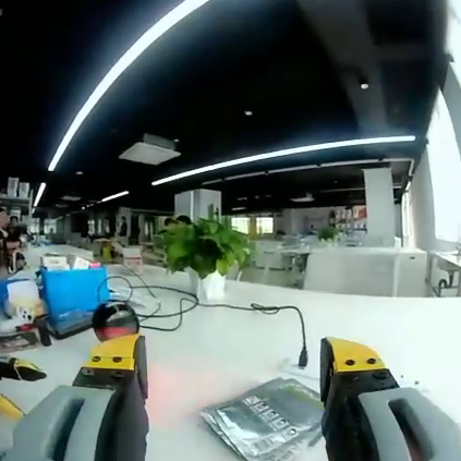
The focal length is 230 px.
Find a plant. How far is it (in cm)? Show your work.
Pixel: (208, 246)
Opposite edges: (165, 253), (247, 241)
Size in the image = √((247 − 165)² + (253 − 241)²) = 83 px
Physical size ≈ 30.3 cm
Depth = focal length × physical size ÷ size in the image = 230 × 30.3 ÷ 83 = 84.0 cm
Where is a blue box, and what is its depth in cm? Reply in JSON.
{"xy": [70, 290], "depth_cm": 52.4}
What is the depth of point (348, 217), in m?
5.025
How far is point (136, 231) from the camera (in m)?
5.340
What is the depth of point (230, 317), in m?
0.672
